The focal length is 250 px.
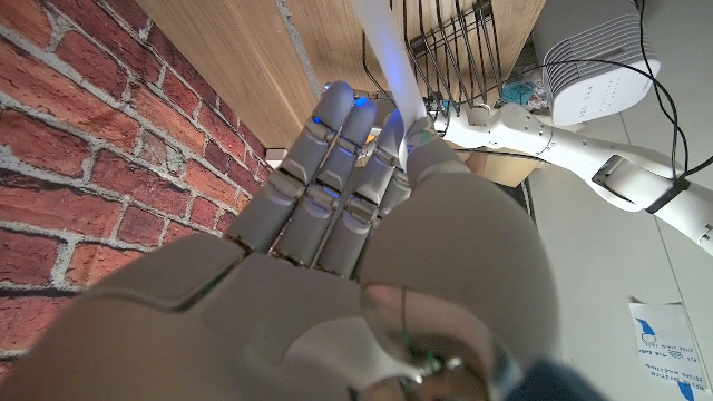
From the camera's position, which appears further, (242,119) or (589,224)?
(589,224)

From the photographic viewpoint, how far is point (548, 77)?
1.019m

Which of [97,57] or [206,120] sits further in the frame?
[206,120]

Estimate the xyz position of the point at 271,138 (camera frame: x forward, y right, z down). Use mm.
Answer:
(825, -298, -216)

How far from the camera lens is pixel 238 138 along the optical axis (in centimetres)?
73.2

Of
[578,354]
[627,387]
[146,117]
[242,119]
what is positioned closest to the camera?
[146,117]

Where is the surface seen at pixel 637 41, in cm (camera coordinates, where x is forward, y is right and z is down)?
(85.7, 95.6, -53.4)

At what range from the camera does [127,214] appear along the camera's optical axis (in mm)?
420

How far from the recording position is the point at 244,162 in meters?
0.759

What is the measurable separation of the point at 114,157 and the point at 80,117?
6.2 cm

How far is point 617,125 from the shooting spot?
118.6 cm

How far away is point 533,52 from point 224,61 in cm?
144.5

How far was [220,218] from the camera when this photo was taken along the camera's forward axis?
0.654 meters

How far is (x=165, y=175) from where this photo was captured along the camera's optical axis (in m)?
0.493

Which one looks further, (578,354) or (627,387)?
(578,354)

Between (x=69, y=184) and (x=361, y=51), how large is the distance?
0.526m

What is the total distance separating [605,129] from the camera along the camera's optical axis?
1.230 m

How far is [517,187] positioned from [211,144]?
6.812 feet

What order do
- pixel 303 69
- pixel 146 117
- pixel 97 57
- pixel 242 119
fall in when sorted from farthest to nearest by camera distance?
pixel 242 119, pixel 303 69, pixel 146 117, pixel 97 57

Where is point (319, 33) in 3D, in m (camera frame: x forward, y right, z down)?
(0.491, -0.083, -0.320)

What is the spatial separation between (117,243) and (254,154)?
469mm

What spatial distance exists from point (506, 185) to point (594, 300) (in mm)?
939

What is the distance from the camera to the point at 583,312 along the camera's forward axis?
1317 millimetres
